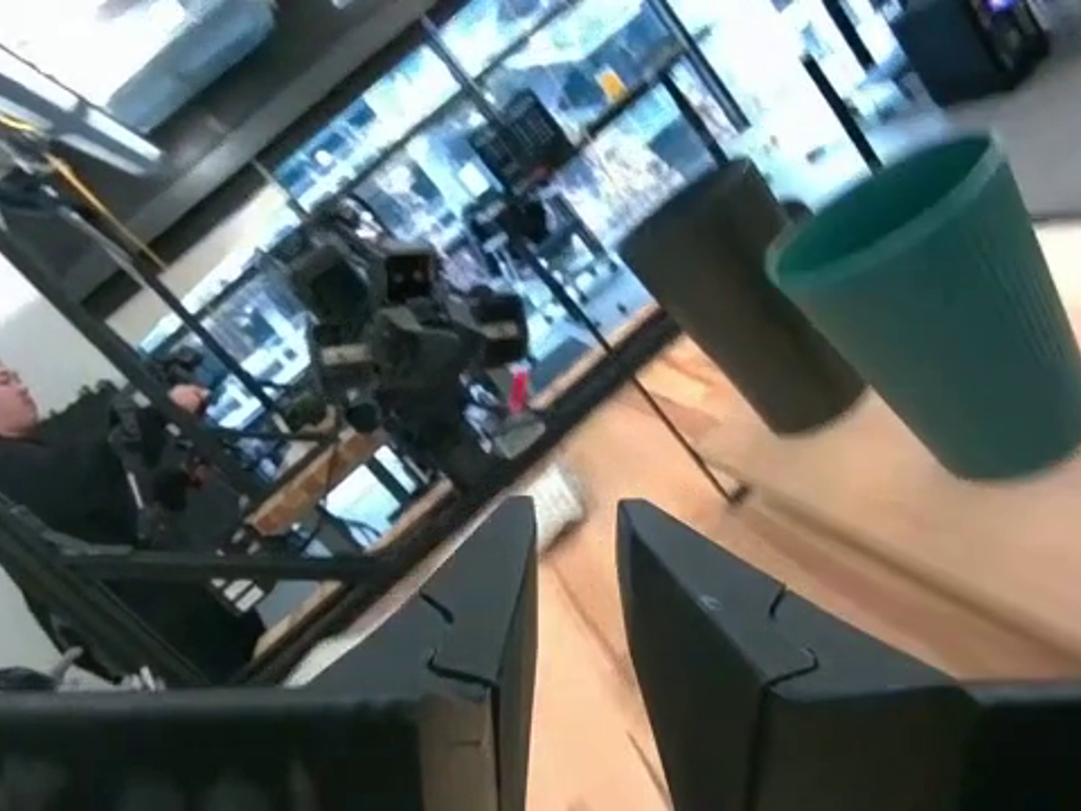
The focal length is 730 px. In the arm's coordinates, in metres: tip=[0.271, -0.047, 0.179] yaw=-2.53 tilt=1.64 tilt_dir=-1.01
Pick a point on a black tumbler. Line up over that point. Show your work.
Black tumbler: at (694, 248)
Where the gripper would land: below the image
Gap right in the image ≈ 0.068 m
Gap up in the image ≈ 0.240 m
Image right, in the arm's axes = (cos(yaw), sin(yaw)) = (cos(-2.53), sin(-2.53)) = (-0.819, -0.574)
Image up, in the arm's axes = (-sin(yaw), cos(yaw)) = (0.574, -0.819)
Move = gap right * image right + gap up * image up = 0.068 * (-0.819, -0.574) + 0.240 * (0.574, -0.819) = (0.082, -0.236) m
Goal = tip + move = (0.271, -0.047) + (0.082, -0.236) = (0.353, -0.283) m
Distance to move = sqrt(0.082^2 + (-0.236)^2) = 0.250 m
Lined up to begin with (within 0.02 m)? 0.250 >= 0.02, so no
